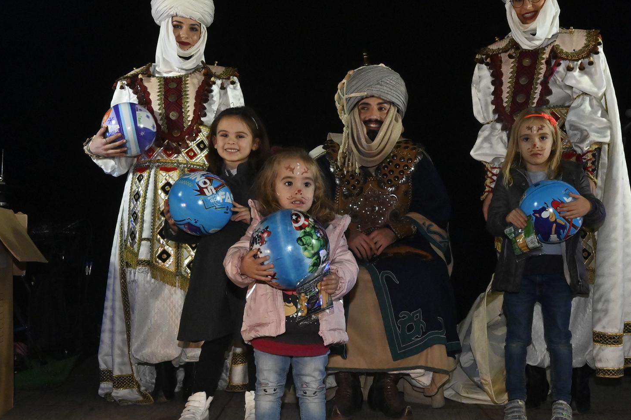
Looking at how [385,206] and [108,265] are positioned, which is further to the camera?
[108,265]

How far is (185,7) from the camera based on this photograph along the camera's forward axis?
3347 mm

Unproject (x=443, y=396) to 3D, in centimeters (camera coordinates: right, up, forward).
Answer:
(58, -85, 315)

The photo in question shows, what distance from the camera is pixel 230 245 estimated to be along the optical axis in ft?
8.94

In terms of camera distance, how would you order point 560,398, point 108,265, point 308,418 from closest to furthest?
point 308,418
point 560,398
point 108,265

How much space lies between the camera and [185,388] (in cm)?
327

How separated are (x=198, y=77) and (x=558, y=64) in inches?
66.2

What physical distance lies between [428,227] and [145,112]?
1372mm

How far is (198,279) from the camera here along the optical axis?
2720mm

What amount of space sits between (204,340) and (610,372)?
1.72 meters

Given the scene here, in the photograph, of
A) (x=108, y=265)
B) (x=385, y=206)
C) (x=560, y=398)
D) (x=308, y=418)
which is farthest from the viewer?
(x=108, y=265)

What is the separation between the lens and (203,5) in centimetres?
340

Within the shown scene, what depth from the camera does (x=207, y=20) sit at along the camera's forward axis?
11.3ft

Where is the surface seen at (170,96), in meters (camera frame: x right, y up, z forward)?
(-0.69, 0.54, 3.36)

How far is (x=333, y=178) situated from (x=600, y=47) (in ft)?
4.44

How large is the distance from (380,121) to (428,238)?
1.95 feet

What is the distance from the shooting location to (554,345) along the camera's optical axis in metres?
2.78

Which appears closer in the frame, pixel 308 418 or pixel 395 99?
pixel 308 418

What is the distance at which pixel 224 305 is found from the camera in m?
2.71

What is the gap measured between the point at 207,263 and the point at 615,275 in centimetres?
177

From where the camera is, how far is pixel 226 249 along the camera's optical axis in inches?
108

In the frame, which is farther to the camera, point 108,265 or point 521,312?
point 108,265

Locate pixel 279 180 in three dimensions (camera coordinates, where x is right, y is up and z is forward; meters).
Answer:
(-0.12, 0.10, 2.30)
